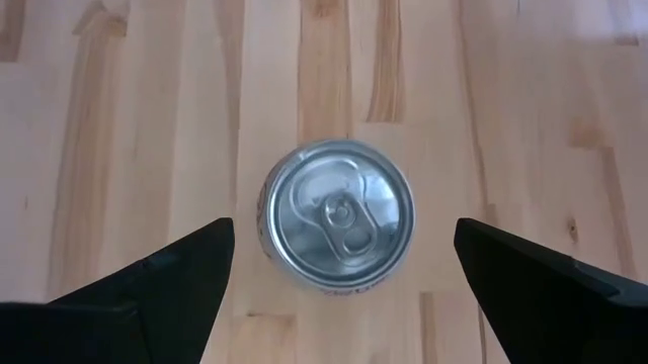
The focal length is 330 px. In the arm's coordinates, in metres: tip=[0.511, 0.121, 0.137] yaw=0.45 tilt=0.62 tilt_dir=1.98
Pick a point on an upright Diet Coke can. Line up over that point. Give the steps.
Upright Diet Coke can: at (339, 214)
Spot straight below the gripper: (350, 236)
Gap right in the picture ≈ -0.004 m
Gap up in the picture ≈ 0.008 m
Picture right, in the arm's axes = (cos(yaw), sin(yaw)) = (cos(0.45), sin(0.45)) = (0.900, 0.435)
Picture up, in the arm's axes = (-sin(yaw), cos(yaw)) = (-0.435, 0.900)
Move = gap right × picture right + gap up × picture up = -0.004 × (0.900, 0.435) + 0.008 × (-0.435, 0.900) = (-0.007, 0.005) m
New position = tip + move = (0.511, 0.121) + (-0.007, 0.005) = (0.504, 0.126) m
Length of the move = √((-0.007)² + 0.005²) = 0.009 m
Lined up already (within 0.02 m)? 0.009 < 0.02, so yes
